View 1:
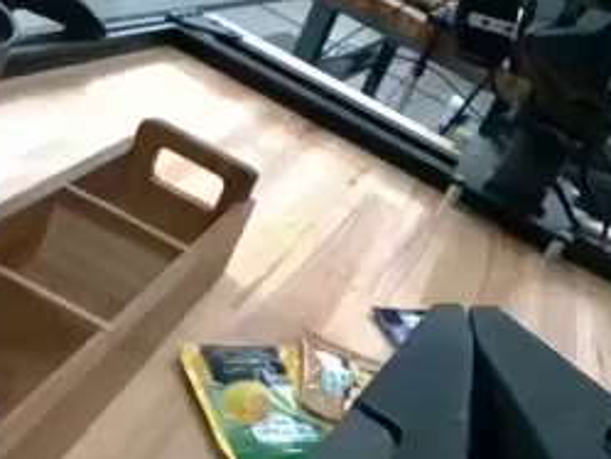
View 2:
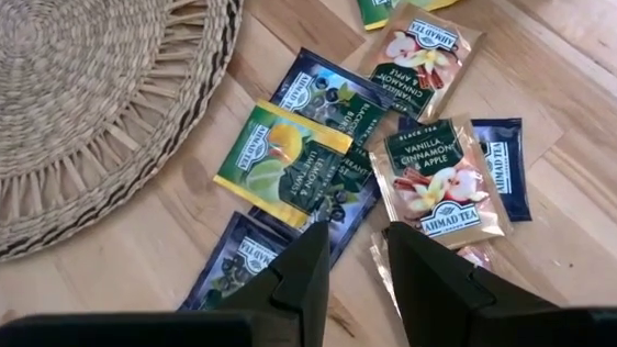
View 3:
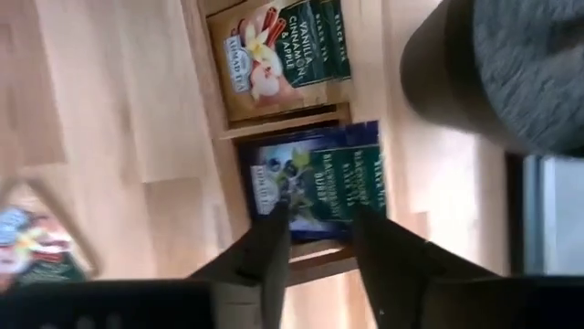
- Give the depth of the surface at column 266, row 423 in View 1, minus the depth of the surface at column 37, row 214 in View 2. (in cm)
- 8.5cm
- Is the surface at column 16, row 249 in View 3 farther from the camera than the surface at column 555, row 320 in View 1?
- No
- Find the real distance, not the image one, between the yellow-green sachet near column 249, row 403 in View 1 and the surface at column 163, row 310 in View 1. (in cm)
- 5.3cm
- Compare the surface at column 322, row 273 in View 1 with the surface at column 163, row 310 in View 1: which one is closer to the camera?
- The surface at column 163, row 310 in View 1
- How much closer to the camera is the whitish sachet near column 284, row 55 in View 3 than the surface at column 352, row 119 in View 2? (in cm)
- 6.3cm
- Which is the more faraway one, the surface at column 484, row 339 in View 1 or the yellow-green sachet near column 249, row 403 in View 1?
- The yellow-green sachet near column 249, row 403 in View 1
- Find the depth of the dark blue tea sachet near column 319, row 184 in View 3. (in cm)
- 17.2cm
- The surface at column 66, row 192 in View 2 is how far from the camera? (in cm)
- 25.6cm
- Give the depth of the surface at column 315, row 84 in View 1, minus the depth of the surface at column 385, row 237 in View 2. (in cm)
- 55.9cm
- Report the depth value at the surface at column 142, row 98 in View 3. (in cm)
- 19.2cm
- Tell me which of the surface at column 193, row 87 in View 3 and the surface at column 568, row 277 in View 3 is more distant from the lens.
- The surface at column 193, row 87 in View 3
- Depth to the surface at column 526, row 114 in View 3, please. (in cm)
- 14.4cm
